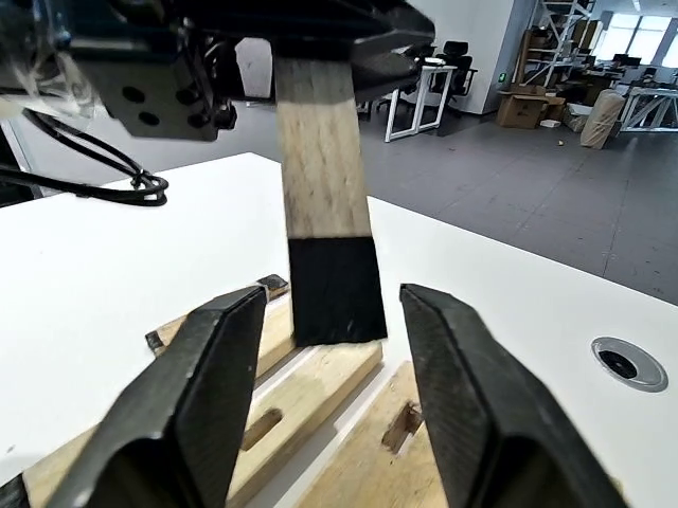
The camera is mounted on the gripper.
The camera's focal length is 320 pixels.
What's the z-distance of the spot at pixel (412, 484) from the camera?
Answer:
6.8 in.
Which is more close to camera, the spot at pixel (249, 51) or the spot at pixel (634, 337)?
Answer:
The spot at pixel (249, 51).
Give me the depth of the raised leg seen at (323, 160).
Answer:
4.2 in.
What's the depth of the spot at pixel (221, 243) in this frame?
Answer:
15.9 in.
